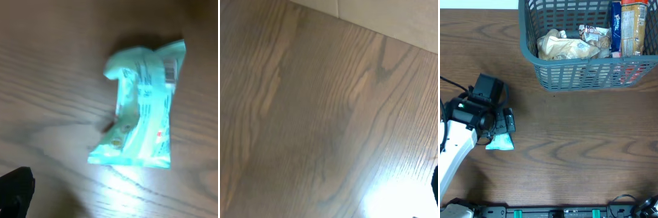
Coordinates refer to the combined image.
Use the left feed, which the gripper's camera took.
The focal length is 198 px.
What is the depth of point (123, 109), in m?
0.191
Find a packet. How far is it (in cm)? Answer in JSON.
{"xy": [141, 109], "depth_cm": 16.2}
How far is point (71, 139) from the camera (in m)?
0.219
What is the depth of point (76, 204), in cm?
23.8
